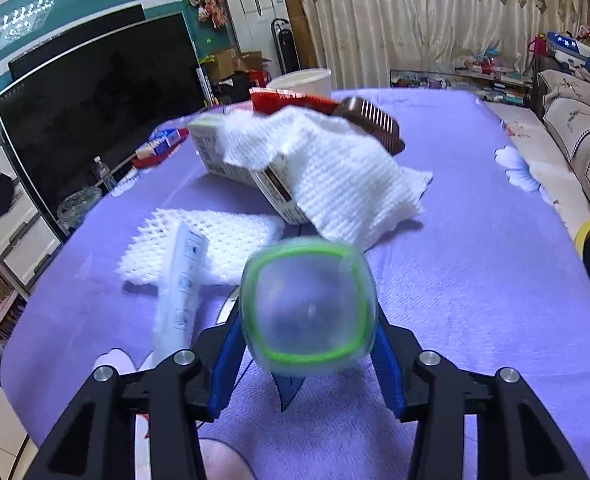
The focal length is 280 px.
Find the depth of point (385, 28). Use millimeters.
1995
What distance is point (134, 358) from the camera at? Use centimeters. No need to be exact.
17
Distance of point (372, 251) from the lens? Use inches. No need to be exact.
8
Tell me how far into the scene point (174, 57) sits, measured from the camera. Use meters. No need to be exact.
1.56
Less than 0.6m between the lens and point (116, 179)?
No
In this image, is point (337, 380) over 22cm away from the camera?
No
